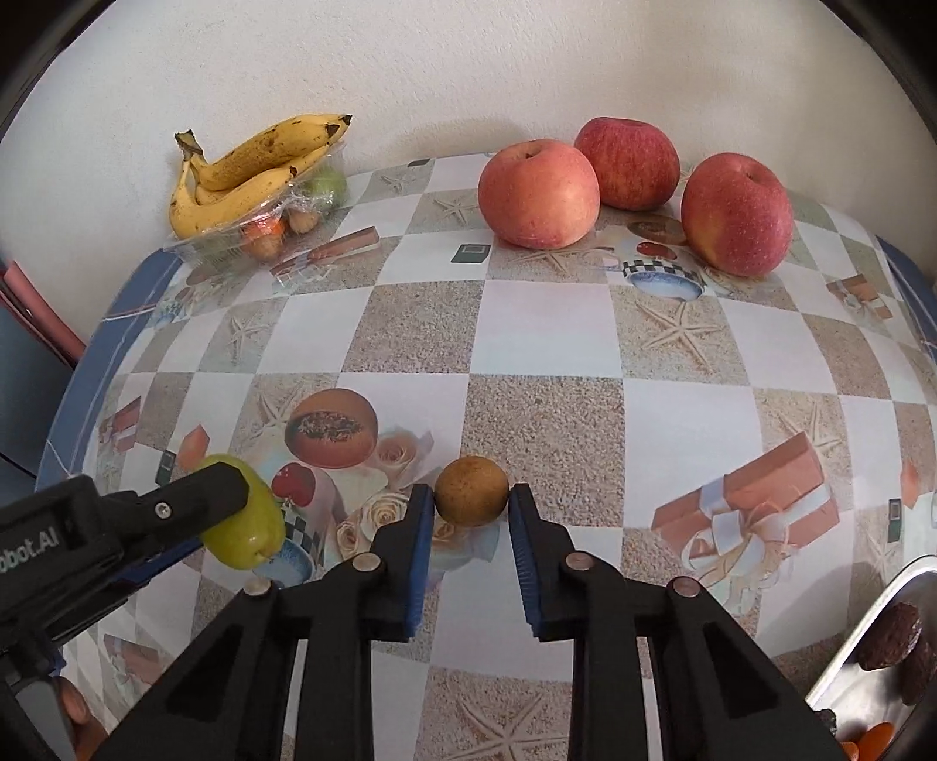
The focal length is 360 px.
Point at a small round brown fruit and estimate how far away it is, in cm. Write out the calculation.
Pixel: (469, 490)
Edge pixels: (471, 455), (471, 526)
Size in pixels = 526 - 455 = 71 px
Physical size ≈ 2.5 cm
Distance from the camera = focal length × physical size / size in pixels = 360 × 2.5 / 71 = 12.7 cm
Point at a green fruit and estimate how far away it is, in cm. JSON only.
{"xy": [245, 540], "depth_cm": 10.4}
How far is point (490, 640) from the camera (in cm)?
10.8
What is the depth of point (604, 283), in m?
0.170
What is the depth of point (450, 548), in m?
0.127
